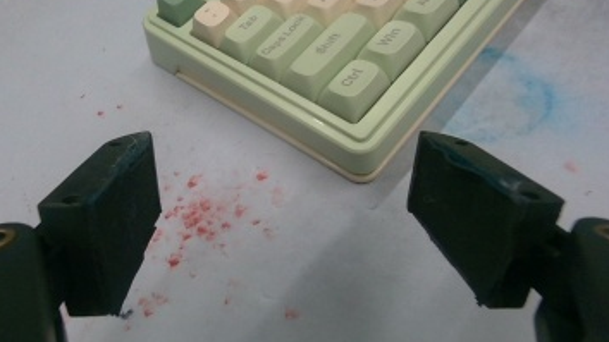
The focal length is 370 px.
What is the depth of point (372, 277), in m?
0.128
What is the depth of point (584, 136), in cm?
13.2
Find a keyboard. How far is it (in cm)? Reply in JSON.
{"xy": [332, 54], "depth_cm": 14.3}
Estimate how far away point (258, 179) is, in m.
0.160
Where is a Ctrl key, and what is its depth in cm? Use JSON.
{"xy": [356, 86], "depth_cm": 13.3}
